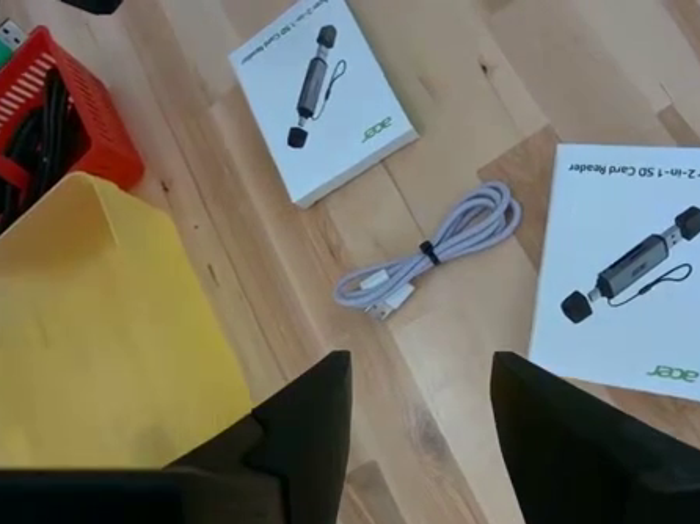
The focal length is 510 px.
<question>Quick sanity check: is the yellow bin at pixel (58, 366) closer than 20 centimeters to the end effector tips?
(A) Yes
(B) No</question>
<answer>(B)</answer>
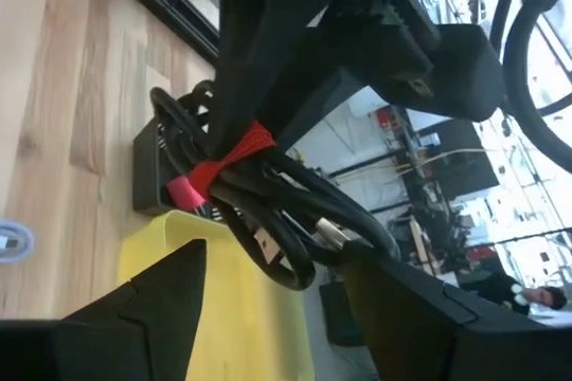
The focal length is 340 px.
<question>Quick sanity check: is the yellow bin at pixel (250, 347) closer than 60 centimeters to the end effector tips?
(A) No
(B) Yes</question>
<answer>(B)</answer>
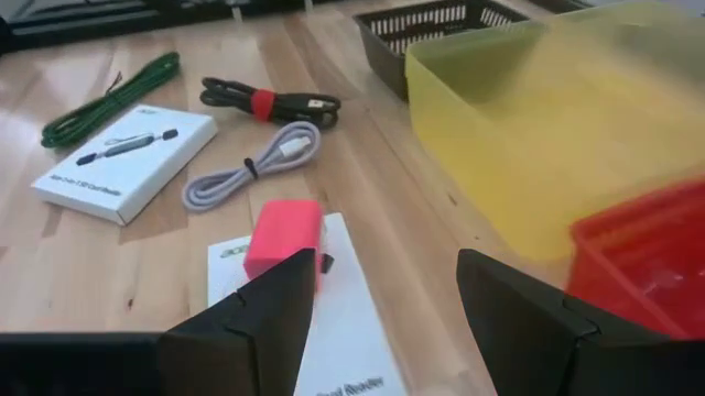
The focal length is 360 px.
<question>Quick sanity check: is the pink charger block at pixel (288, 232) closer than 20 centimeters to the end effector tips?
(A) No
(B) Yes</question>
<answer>(B)</answer>
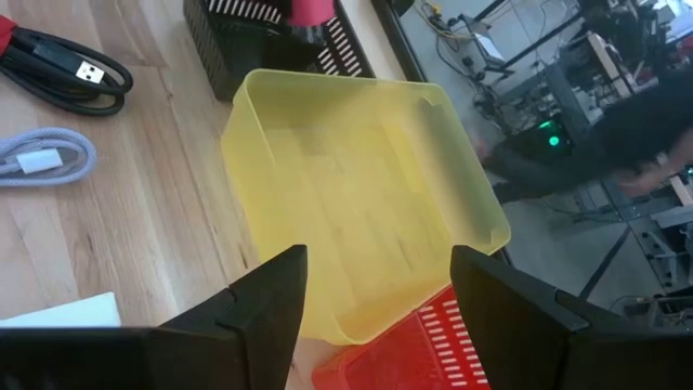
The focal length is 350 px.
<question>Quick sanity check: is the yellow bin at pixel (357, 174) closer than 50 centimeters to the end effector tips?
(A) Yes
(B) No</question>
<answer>(A)</answer>
